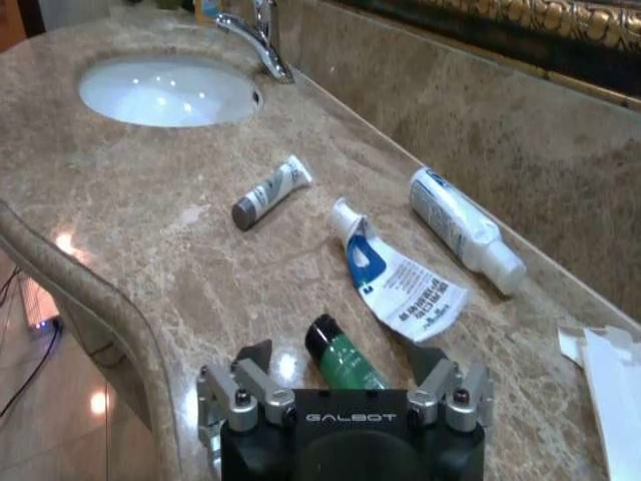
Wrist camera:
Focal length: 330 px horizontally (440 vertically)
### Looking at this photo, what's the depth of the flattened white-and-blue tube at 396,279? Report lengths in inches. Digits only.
10.9

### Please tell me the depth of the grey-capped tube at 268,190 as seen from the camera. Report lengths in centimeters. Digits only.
33.6

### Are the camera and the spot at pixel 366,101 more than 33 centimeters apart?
yes

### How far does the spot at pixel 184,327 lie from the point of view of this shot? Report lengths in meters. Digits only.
0.235

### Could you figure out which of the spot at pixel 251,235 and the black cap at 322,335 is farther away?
spot at pixel 251,235

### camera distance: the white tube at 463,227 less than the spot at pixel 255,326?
no

